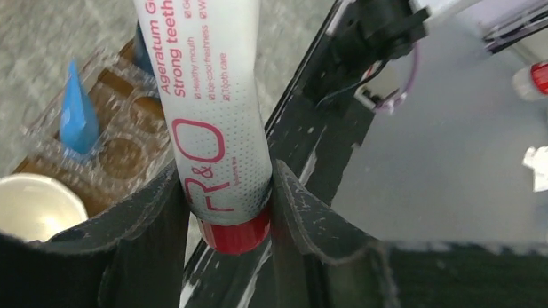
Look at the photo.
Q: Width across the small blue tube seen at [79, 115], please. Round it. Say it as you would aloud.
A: one inch
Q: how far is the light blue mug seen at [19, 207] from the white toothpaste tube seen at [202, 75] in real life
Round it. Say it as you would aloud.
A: nine inches
